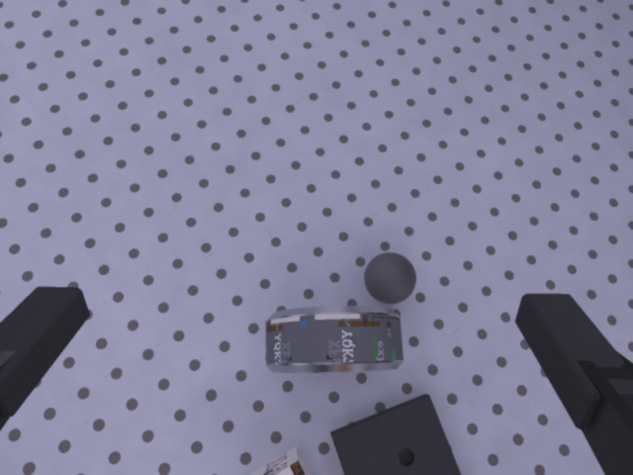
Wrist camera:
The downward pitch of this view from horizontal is 73°.
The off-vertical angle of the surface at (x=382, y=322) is 55°.
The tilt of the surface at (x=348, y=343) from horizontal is 4°.
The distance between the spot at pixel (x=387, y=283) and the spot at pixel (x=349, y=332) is 7 centimeters.
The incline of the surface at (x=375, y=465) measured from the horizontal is 0°.
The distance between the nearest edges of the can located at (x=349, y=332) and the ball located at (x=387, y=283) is 1 centimeter.
